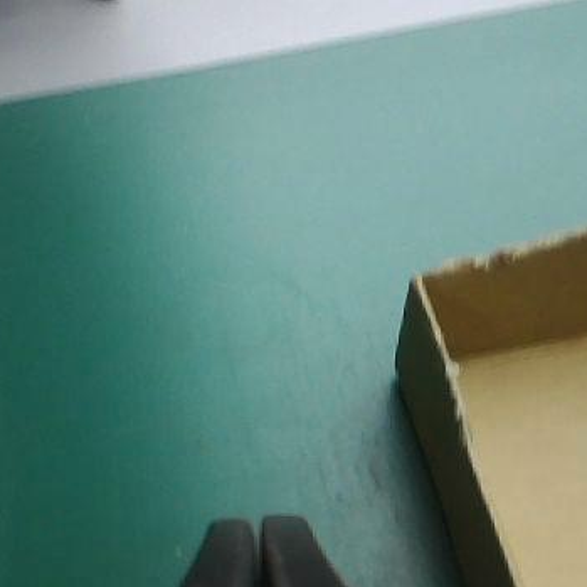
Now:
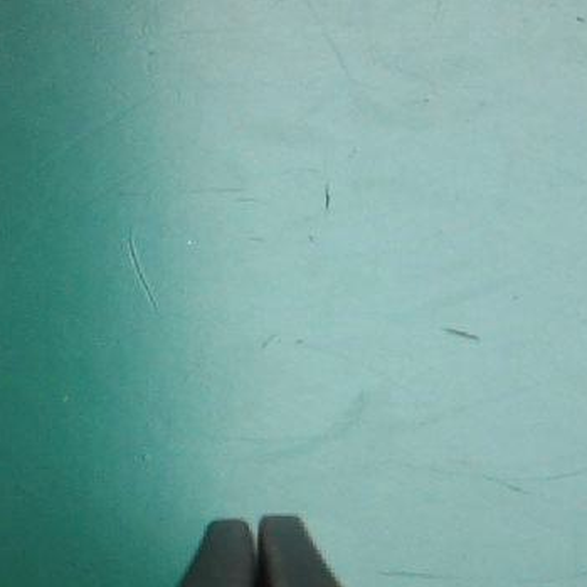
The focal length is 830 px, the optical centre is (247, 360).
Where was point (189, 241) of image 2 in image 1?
out of view
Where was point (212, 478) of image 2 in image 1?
out of view
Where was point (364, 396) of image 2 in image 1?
out of view
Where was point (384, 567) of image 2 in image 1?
out of view
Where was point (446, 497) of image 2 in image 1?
out of view
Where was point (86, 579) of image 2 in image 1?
out of view
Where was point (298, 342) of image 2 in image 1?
out of view
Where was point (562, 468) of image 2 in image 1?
out of view
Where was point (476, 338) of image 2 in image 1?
out of view
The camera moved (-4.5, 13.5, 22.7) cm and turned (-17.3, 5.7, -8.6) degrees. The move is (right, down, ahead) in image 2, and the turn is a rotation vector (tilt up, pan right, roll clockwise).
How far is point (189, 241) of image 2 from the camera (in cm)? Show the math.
Match in image 1: out of view, so can't triangulate
Depth by eye ≈ 21.0 cm
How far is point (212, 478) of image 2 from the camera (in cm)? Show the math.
Match in image 1: out of view, so can't triangulate
Depth by eye ≈ 19.7 cm
